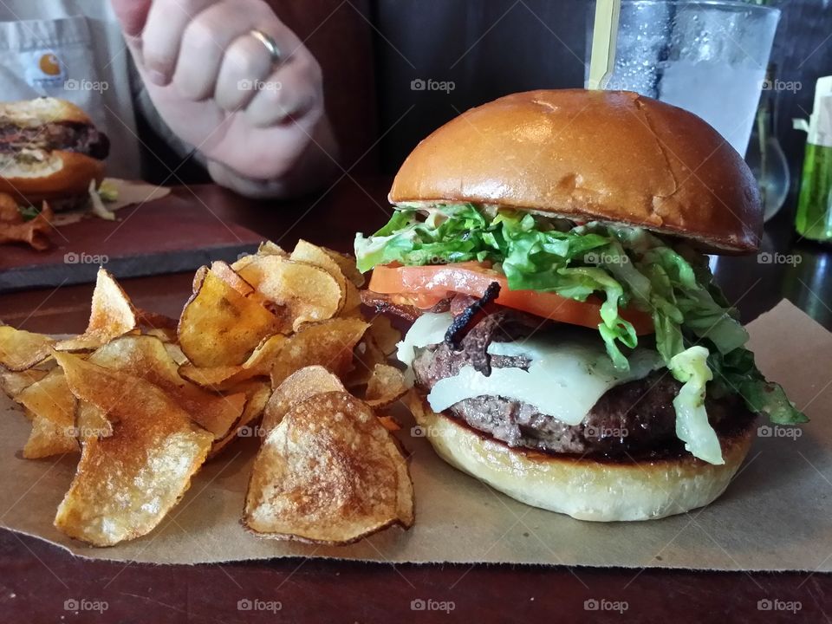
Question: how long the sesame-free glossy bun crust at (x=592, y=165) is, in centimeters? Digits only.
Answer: 10

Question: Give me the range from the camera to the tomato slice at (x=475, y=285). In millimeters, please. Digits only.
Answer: 304

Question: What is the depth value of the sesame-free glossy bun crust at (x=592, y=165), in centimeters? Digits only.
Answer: 29

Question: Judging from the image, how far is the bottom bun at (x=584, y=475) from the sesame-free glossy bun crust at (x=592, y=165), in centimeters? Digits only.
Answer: 9

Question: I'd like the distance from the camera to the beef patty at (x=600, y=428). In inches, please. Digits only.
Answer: 12

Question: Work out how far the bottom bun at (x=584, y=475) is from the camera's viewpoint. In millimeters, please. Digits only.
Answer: 293

